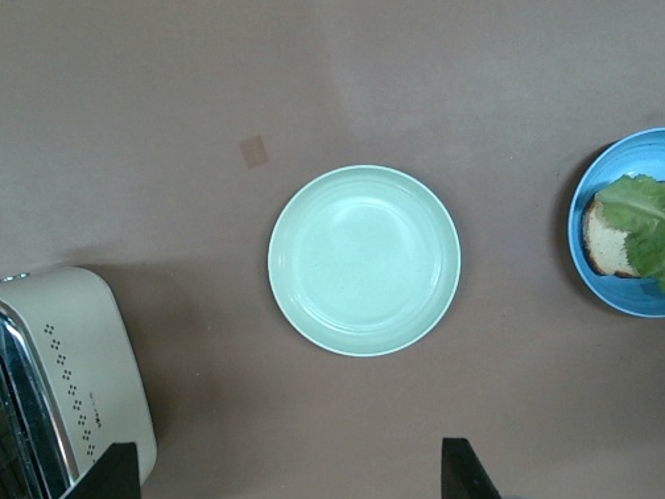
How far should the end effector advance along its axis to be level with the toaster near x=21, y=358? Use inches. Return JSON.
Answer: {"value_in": 8.2}
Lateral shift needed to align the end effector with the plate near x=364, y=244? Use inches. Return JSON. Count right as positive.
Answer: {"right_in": 2.0}
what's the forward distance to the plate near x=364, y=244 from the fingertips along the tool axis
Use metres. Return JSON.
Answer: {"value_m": 0.384}
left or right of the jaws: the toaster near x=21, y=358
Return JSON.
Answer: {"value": "left"}
